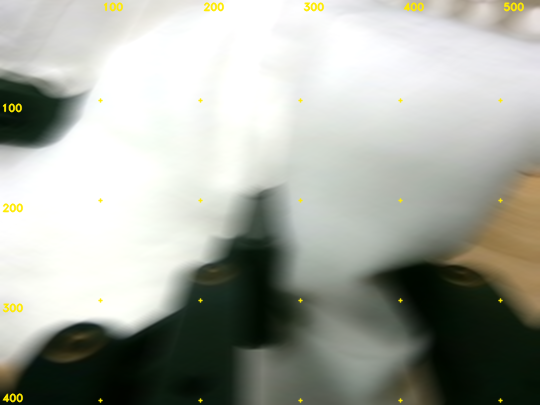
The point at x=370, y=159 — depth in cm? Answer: Approximately 7.0 cm.
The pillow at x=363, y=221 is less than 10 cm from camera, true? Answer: yes
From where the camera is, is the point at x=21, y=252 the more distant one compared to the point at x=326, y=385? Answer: yes
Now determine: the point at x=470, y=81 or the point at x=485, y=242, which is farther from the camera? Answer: The point at x=485, y=242, I'd say.
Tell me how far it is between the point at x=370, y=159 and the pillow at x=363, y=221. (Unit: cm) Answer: I'd say 1.2 cm.
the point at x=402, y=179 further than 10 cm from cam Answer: no
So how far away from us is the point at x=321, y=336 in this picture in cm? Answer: That's 8.0 cm.
